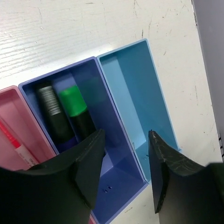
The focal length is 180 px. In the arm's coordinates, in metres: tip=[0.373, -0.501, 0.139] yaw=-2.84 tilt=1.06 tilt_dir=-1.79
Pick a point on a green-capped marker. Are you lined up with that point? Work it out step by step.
Green-capped marker: pixel (74, 105)
Going straight down, the gripper lands at: (74, 125)
Error right in the image ≈ -0.001 m
Error up in the image ≈ 0.026 m
Image right, in the arm's axes = (cos(yaw), sin(yaw)) = (cos(-2.84), sin(-2.84)) = (-0.955, -0.297)
Image up, in the arm's axes = (-sin(yaw), cos(yaw)) = (0.297, -0.955)
Move = error right × image right + error up × image up = -0.001 × (-0.955, -0.297) + 0.026 × (0.297, -0.955) = (0.009, -0.025) m
Target = tip + move = (0.373, -0.501) + (0.009, -0.025) = (0.382, -0.526) m
Distance to move = √(0.009² + (-0.025)²) = 0.027 m
Lined up (within 0.02 m)? 0.027 ≥ 0.02, so no
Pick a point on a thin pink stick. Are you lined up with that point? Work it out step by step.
Thin pink stick: pixel (15, 143)
Going straight down, the gripper lands at: (74, 125)
Error right in the image ≈ -0.062 m
Error up in the image ≈ -0.016 m
Image right, in the arm's axes = (cos(yaw), sin(yaw)) = (cos(-2.84), sin(-2.84)) = (-0.955, -0.297)
Image up, in the arm's axes = (-sin(yaw), cos(yaw)) = (0.297, -0.955)
Move = error right × image right + error up × image up = -0.062 × (-0.955, -0.297) + (-0.016) × (0.297, -0.955) = (0.054, 0.034) m
Target = tip + move = (0.373, -0.501) + (0.054, 0.034) = (0.427, -0.467) m
Distance to move = √(0.054² + 0.034²) = 0.064 m
Lined up (within 0.02 m)? 0.064 ≥ 0.02, so no
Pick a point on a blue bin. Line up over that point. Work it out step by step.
Blue bin: pixel (115, 158)
Going straight down, the gripper lands at: (74, 125)
Error right in the image ≈ 0.060 m
Error up in the image ≈ -0.052 m
Image right, in the arm's axes = (cos(yaw), sin(yaw)) = (cos(-2.84), sin(-2.84)) = (-0.955, -0.297)
Image up, in the arm's axes = (-sin(yaw), cos(yaw)) = (0.297, -0.955)
Move = error right × image right + error up × image up = 0.060 × (-0.955, -0.297) + (-0.052) × (0.297, -0.955) = (-0.073, 0.032) m
Target = tip + move = (0.373, -0.501) + (-0.073, 0.032) = (0.300, -0.469) m
Distance to move = √((-0.073)² + 0.032²) = 0.080 m
Lined up before moving (within 0.02 m)? 0.080 ≥ 0.02, so no
